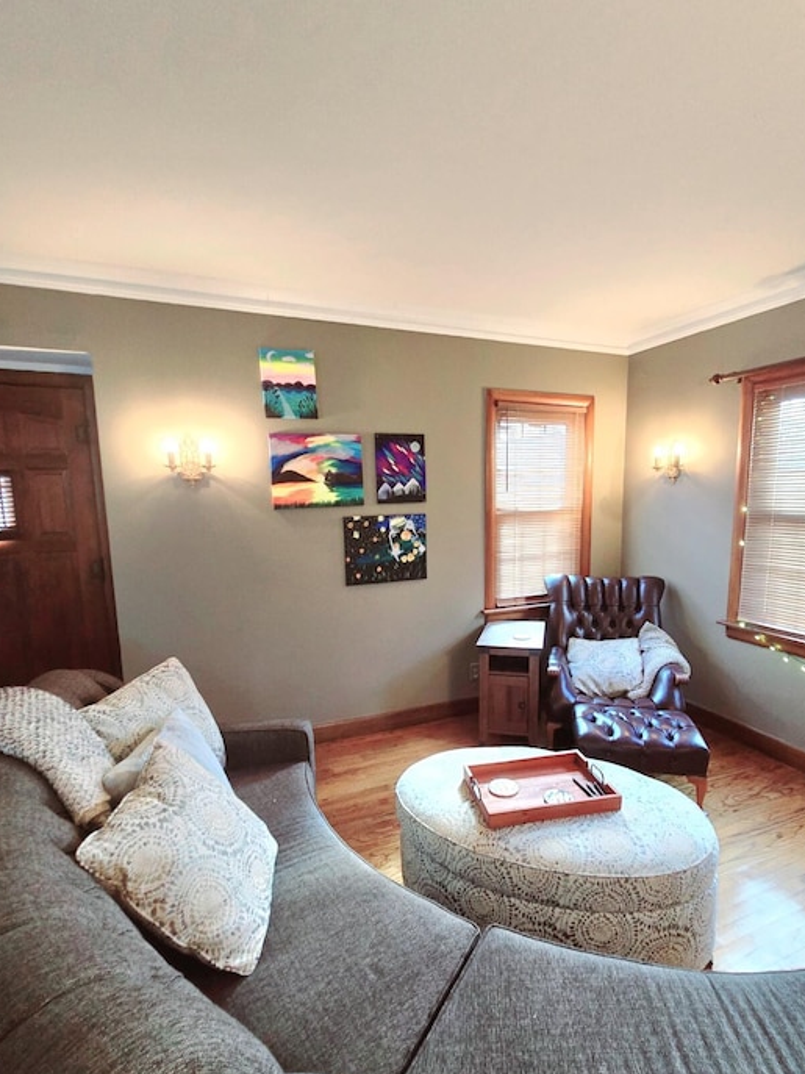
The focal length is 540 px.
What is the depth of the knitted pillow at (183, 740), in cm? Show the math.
Endpoints: (104, 786), (221, 760)
Real size ≈ 33.7 cm
Size in the image = √((221 − 104)² + (786 − 760)²) = 120 px
Distance = focal length × real size / size in the image = 540 × 33.7 / 120 = 151.7 cm
